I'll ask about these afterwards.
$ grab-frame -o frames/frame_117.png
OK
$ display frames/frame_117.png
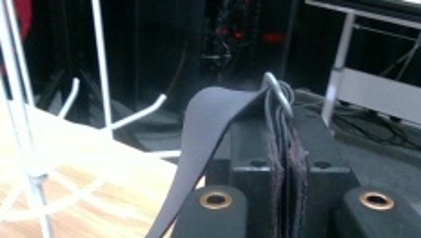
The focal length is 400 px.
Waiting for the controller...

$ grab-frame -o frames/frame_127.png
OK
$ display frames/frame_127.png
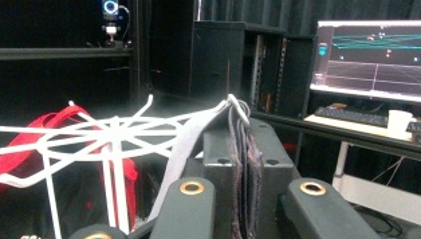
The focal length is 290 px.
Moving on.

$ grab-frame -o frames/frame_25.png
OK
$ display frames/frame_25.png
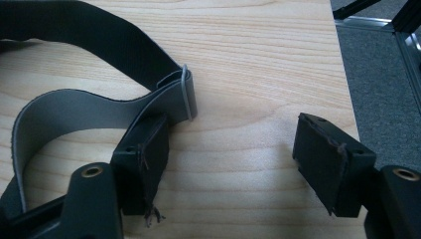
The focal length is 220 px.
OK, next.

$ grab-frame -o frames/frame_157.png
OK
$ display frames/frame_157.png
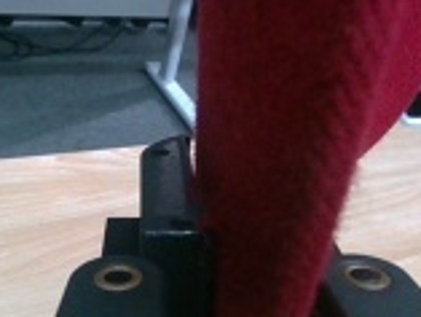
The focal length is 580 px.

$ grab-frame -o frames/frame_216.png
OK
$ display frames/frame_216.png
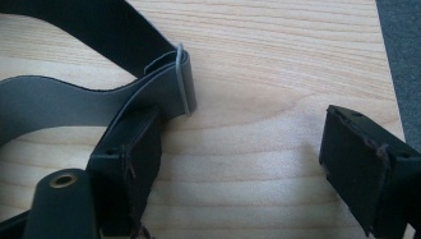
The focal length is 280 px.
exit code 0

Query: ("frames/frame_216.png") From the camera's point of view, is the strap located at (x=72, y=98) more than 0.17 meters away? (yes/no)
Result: No
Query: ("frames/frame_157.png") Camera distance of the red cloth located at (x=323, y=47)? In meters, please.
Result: From the look of it, the red cloth located at (x=323, y=47) is 0.06 meters from the camera.
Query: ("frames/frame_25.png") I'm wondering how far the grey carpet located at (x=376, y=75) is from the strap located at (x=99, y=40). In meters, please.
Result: In the real scene, the strap located at (x=99, y=40) and the grey carpet located at (x=376, y=75) are separated by 1.13 meters, point to point.
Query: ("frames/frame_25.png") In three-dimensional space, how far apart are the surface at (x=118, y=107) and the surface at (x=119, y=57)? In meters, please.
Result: The distance separating the surface at (x=118, y=107) and the surface at (x=119, y=57) is roughly 0.06 meters.
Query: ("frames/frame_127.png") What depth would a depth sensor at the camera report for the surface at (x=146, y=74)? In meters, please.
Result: The range from the camera to the surface at (x=146, y=74) is 1.53 meters.
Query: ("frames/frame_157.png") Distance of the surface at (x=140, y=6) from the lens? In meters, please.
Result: The camera sees the surface at (x=140, y=6) at a depth of 1.83 meters.
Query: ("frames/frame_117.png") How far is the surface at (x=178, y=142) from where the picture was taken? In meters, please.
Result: From the look of it, the surface at (x=178, y=142) is 1.75 meters from the camera.
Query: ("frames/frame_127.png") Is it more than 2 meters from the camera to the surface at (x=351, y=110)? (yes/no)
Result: No
